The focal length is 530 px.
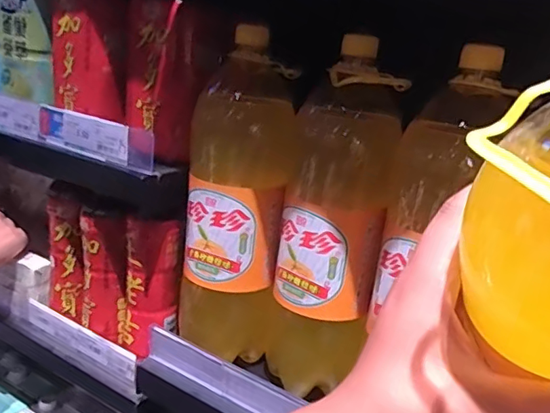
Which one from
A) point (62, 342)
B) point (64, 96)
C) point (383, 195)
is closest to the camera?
point (383, 195)

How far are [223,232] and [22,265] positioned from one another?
351 millimetres

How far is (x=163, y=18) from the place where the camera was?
521mm

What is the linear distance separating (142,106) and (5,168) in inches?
16.94

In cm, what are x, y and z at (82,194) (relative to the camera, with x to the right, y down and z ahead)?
(-21.7, -1.3, 60.3)

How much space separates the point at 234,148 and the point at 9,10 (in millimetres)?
319

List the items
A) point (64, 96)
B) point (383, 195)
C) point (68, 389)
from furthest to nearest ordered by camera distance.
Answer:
1. point (68, 389)
2. point (64, 96)
3. point (383, 195)

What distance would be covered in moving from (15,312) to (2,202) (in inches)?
8.00

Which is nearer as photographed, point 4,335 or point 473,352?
point 473,352

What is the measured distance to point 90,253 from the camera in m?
0.597

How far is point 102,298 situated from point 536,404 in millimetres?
506

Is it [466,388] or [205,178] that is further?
[205,178]

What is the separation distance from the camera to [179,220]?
1.853 ft

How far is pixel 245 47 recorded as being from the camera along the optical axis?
19.67 inches

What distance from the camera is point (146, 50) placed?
536 millimetres

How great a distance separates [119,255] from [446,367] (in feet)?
1.416

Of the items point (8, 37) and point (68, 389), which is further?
point (68, 389)

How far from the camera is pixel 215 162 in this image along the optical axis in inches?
20.00

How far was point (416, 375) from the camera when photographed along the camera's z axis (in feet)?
0.813

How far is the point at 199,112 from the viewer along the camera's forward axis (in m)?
0.508

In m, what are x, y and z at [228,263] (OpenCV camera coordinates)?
(-0.045, 0.055, 0.514)

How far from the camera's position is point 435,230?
273 millimetres

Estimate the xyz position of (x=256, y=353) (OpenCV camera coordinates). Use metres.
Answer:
(-0.021, 0.162, 0.577)
